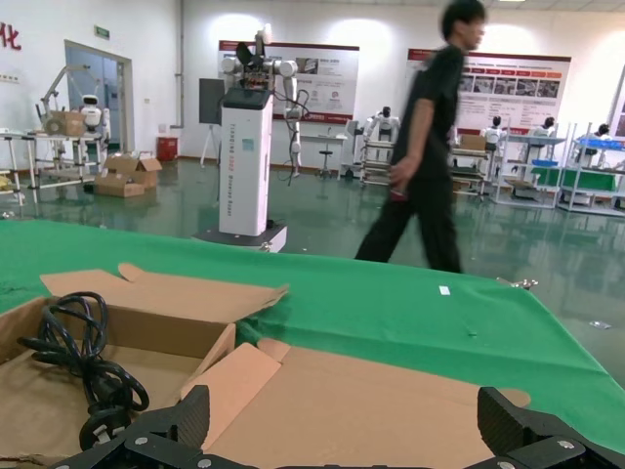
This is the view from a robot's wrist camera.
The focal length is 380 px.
range to the point at (255,161): 2.49 m
the point at (244,146) to the point at (152,40) straight line: 5.21 m
depth to the point at (114,92): 5.99 m
measured depth of the point at (244,146): 2.47 m
the point at (479,118) camera range: 6.33 m
